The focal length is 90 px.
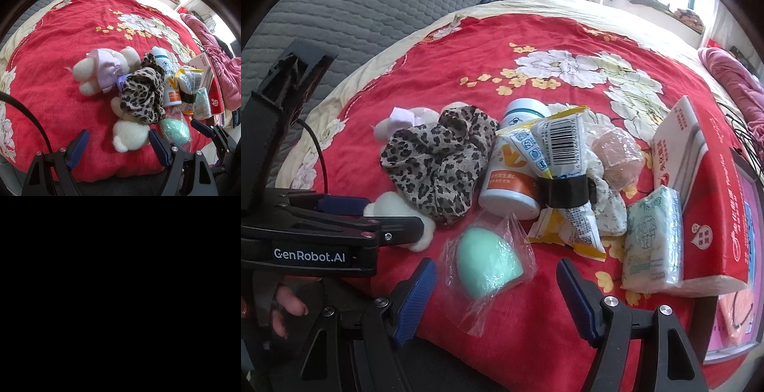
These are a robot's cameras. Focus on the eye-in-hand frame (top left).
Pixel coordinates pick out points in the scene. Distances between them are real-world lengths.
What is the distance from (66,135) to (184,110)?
0.737 ft

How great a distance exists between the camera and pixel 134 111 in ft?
0.295

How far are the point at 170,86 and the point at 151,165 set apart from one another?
0.129 metres

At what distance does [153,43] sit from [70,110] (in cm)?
24.9

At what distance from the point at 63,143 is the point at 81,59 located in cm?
13.3

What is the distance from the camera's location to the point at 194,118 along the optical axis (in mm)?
134

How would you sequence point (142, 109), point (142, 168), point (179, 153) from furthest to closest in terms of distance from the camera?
1. point (142, 168)
2. point (142, 109)
3. point (179, 153)

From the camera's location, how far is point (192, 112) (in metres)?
0.165

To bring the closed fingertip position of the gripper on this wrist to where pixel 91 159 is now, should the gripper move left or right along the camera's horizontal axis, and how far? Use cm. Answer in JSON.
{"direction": "left", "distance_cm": 3.7}

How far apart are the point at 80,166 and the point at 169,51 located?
32.9 centimetres

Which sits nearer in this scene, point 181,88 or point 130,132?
point 130,132

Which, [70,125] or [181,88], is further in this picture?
[181,88]

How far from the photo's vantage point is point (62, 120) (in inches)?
4.27

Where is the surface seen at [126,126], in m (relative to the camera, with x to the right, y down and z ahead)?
(0.007, 0.023, 0.100)

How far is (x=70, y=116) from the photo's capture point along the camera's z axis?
4.44 inches

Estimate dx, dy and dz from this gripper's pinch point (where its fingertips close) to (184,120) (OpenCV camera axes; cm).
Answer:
(11.7, -0.9, 0.3)

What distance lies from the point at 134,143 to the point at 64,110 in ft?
0.331

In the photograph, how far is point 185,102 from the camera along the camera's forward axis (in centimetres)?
14.2

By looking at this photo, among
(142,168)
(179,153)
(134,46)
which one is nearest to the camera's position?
(179,153)

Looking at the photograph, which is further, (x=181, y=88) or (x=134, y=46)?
(x=134, y=46)

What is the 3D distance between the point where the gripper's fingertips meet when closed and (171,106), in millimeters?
99

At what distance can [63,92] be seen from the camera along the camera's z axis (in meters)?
0.117

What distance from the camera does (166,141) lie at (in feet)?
0.279

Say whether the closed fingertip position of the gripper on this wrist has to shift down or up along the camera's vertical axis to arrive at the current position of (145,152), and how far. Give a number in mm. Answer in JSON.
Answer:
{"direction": "down", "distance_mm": 34}

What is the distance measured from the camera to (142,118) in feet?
0.312

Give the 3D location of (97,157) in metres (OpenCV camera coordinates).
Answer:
(-0.030, 0.069, 0.107)

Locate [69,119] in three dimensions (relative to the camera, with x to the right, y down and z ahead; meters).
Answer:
(-0.069, 0.020, 0.111)
